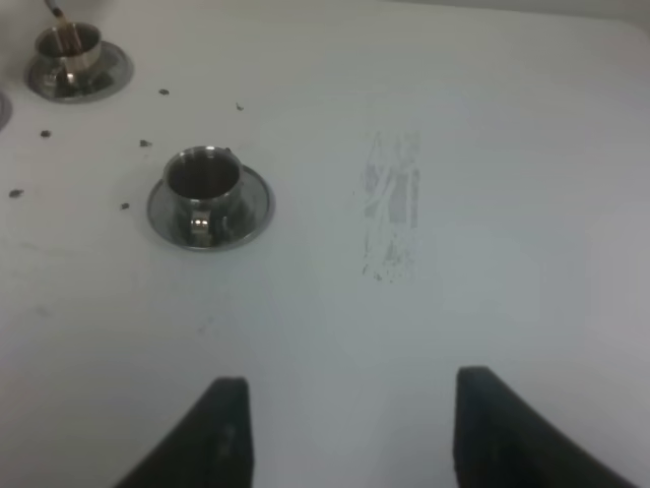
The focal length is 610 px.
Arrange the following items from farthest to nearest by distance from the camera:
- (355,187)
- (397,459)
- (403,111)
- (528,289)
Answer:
(403,111)
(355,187)
(528,289)
(397,459)

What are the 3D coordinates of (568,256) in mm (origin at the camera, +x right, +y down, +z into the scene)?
(179, 6, 450)

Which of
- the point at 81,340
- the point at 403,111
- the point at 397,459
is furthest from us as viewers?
the point at 403,111

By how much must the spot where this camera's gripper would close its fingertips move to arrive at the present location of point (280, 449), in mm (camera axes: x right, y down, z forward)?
(-29, 85, 234)

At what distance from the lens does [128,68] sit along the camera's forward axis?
580 mm

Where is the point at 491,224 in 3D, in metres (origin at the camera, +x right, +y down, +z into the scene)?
(0.128, -0.018, 0.468)

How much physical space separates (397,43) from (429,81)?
0.069m

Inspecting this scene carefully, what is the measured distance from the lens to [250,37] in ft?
2.053

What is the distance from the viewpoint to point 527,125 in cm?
54.4

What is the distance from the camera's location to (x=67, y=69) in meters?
0.540

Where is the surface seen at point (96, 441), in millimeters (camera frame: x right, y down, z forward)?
(-38, 32, 103)

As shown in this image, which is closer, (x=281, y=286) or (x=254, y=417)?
(x=254, y=417)

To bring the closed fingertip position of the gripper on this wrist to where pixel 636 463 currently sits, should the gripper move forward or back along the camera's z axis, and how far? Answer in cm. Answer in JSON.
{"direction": "back", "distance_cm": 2.3}

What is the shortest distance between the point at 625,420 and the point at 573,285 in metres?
0.358

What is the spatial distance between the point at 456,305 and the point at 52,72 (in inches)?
15.86

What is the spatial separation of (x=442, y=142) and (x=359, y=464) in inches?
11.39

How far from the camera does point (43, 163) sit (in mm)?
501

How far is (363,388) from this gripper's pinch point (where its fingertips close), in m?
0.266

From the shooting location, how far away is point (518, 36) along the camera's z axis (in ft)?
2.083

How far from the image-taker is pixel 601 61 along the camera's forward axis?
1.995 ft

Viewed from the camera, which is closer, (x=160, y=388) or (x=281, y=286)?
(x=160, y=388)

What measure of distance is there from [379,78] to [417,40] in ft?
0.257

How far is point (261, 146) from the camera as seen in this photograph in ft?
1.707

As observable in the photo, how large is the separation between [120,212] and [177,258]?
66 mm

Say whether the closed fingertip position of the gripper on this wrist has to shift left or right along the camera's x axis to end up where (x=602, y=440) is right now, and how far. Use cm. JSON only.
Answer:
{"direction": "right", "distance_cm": 4.4}

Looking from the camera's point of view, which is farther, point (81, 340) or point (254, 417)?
point (81, 340)

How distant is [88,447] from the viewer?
10.0 cm
